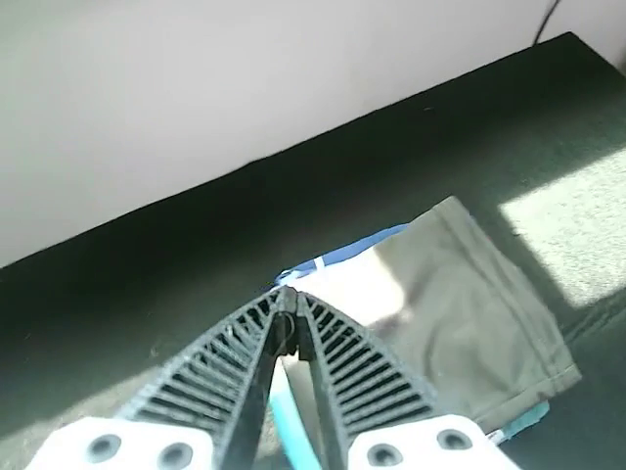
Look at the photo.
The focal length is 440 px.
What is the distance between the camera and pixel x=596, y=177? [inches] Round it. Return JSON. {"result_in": 17}
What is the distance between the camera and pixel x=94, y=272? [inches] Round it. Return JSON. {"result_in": 18}
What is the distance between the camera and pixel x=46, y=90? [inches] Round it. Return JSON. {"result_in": 14}
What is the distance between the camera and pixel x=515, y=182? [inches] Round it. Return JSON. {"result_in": 17}
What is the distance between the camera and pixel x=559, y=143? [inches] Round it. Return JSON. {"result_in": 18}
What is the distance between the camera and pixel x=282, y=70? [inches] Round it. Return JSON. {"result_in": 17}
